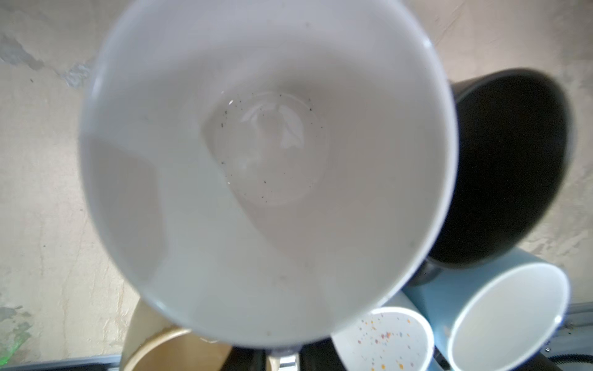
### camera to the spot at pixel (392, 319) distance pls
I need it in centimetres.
About 16.1 centimetres

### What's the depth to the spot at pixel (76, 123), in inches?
About 6.0 inches

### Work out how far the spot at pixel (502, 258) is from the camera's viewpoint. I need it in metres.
About 0.117 metres

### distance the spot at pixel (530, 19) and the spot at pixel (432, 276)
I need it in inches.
About 9.5 inches

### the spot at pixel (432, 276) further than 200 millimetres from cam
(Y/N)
N

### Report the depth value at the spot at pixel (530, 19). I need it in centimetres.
About 18.8 centimetres

